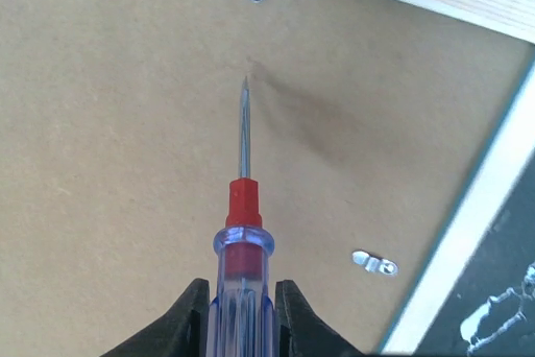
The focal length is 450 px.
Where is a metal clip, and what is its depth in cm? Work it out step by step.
Position in the image: (375, 264)
Endpoints: (352, 256), (397, 272)
Apparent span = √((397 − 352)² + (272 − 256)²) = 48 px
Physical span ≈ 2.4 cm
Distance from the camera = focal length × physical span / apparent span = 450 × 2.4 / 48 = 22.5 cm
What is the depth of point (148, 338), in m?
0.094
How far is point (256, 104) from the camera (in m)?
0.210
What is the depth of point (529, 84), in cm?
17.5
